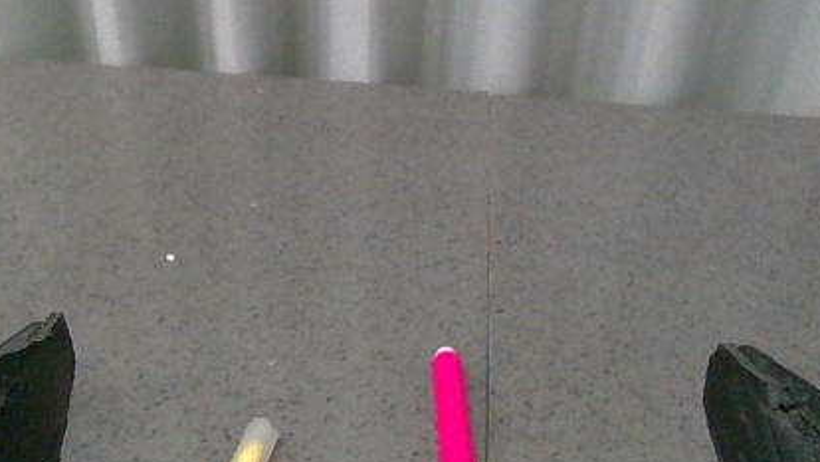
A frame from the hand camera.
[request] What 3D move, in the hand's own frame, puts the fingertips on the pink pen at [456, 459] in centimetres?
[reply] 4.8 centimeters right, 20.9 centimeters down, 16.3 centimeters forward
